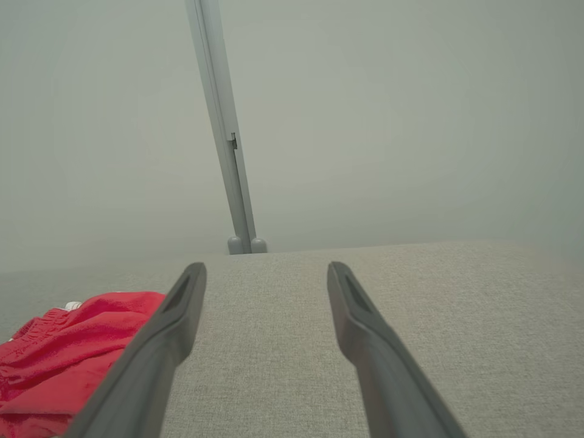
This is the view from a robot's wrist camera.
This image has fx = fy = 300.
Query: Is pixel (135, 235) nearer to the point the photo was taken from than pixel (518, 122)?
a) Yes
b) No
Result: b
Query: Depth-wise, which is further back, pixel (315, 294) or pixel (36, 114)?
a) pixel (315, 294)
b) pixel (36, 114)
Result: b
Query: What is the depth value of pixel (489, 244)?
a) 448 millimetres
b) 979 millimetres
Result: a
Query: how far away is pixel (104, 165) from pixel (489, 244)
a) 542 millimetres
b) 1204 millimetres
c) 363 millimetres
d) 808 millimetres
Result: d
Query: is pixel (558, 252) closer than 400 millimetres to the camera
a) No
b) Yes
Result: a
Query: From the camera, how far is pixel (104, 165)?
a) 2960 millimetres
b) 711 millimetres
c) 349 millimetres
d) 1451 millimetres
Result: b
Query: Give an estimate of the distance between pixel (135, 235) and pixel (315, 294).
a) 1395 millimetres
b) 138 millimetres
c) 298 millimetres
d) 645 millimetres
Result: d
